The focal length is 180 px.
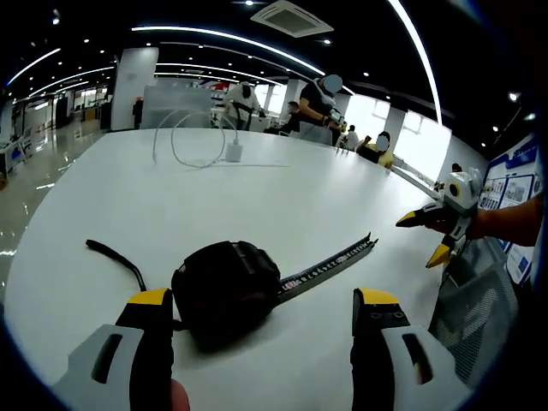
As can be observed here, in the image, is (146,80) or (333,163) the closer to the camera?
(333,163)

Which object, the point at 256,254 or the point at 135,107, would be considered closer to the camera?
the point at 256,254

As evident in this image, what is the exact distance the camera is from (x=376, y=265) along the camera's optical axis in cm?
27.1

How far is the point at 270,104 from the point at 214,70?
2.480 meters

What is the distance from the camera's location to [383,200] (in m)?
0.604

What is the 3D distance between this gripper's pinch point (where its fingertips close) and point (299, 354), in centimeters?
9.0

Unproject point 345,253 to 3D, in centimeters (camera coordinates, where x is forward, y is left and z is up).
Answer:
(26.8, -12.3, -7.3)

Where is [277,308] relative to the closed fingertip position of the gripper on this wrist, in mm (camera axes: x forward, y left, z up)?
(61, -6, -52)

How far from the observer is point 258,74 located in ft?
17.722

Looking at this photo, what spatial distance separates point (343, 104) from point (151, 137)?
21.847 feet

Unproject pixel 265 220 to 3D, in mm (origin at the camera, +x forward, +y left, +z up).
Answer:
(316, 6, -22)

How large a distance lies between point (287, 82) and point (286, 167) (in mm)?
6645

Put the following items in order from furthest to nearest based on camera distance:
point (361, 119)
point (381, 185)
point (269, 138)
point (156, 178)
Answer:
point (361, 119)
point (269, 138)
point (381, 185)
point (156, 178)

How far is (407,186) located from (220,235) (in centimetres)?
149.7

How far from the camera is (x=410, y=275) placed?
0.259 meters

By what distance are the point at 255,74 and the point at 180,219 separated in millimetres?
7112

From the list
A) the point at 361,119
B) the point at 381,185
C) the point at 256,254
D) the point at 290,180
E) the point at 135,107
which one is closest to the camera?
the point at 256,254

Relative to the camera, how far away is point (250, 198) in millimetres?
371

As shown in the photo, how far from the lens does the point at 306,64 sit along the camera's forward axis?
372.9cm

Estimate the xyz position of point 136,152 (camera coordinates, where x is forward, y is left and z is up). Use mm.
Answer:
(454, 433, 179)

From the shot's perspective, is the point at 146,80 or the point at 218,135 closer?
the point at 218,135

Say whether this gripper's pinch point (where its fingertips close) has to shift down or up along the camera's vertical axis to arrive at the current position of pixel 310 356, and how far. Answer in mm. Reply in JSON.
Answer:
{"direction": "down", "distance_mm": 89}

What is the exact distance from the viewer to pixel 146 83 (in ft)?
10.450

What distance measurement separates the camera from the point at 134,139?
22.53 inches

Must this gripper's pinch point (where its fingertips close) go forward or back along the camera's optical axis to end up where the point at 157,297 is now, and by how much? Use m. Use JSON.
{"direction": "back", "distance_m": 0.034}

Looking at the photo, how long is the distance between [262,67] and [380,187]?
6.530m

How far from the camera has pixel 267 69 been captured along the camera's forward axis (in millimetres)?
5188
